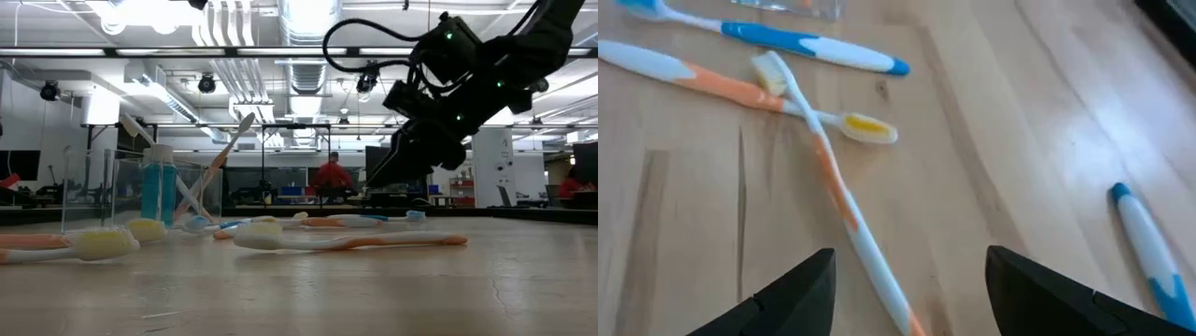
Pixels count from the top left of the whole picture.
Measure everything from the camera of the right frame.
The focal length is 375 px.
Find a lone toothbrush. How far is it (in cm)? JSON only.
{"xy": [1149, 253], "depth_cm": 19.1}
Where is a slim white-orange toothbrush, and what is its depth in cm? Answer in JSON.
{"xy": [845, 207], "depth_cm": 18.2}
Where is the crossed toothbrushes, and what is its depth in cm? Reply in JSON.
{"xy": [833, 172], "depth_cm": 19.1}
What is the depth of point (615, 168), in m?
0.17
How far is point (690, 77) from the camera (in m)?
0.20
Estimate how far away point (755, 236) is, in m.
0.17
